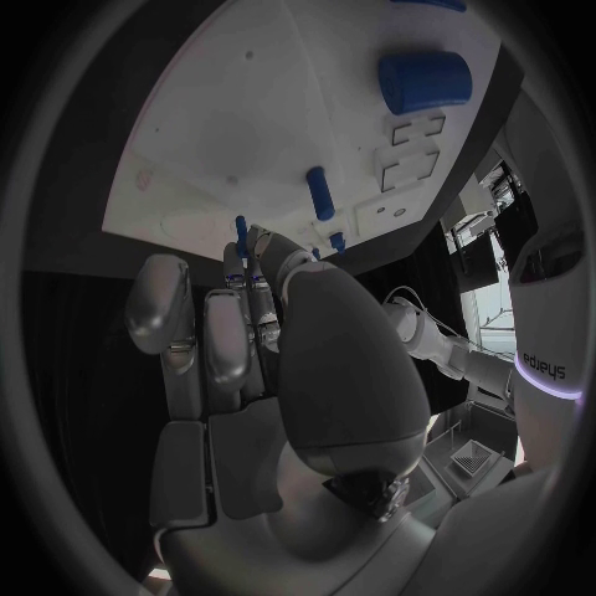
The actual distance between pixel 308,234 and the board at 224,138 is close to 19.2 centimeters.
The distance between the lens and the board at 224,138 is 8.3 centimeters.
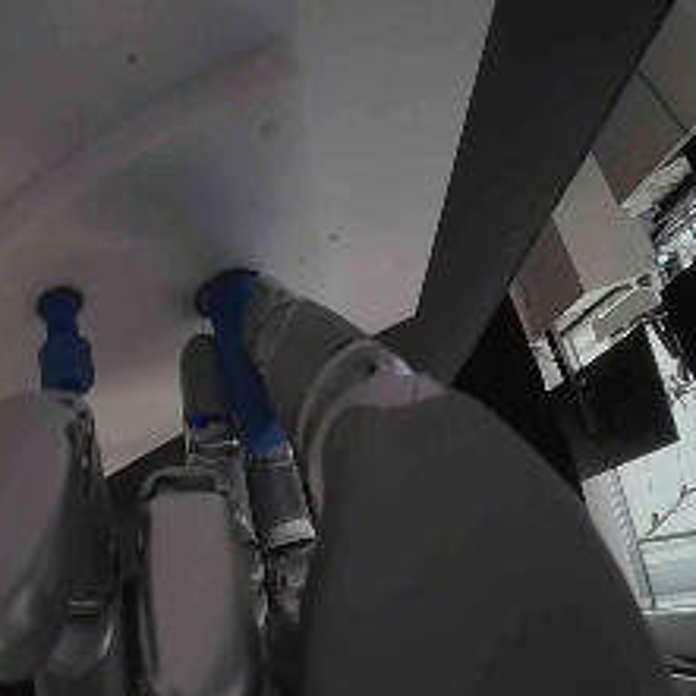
The actual distance between pixel 269,55 and pixel 253,39 is close to 0.5 centimeters.
The distance between the lens and pixel 269,55 is 8.2 centimeters.
